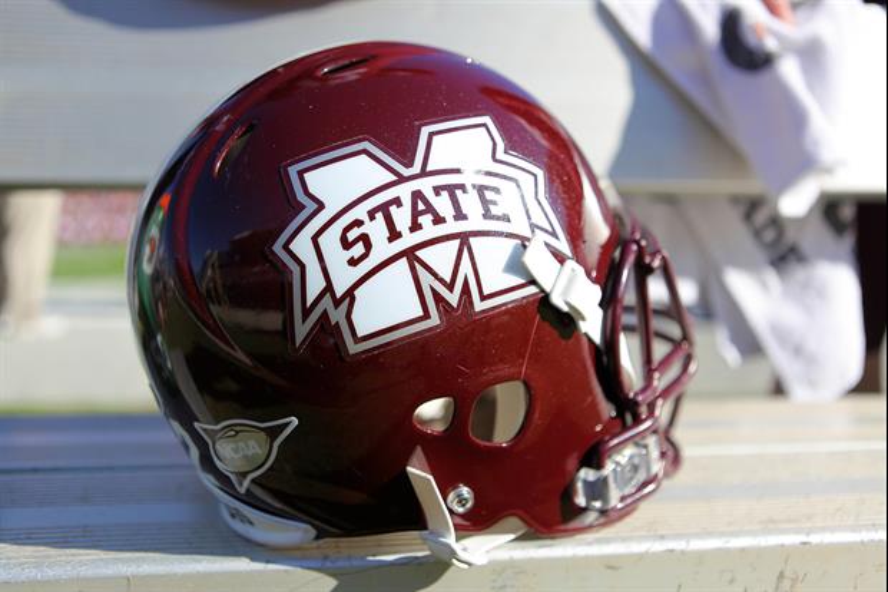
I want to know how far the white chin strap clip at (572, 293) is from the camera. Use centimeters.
81.0cm, roughly.
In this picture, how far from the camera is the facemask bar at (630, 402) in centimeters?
84.6cm.
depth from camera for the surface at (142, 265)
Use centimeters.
82.5cm, roughly.
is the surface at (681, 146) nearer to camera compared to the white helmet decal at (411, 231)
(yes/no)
no
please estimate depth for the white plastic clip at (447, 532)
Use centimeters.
78.9cm or so.
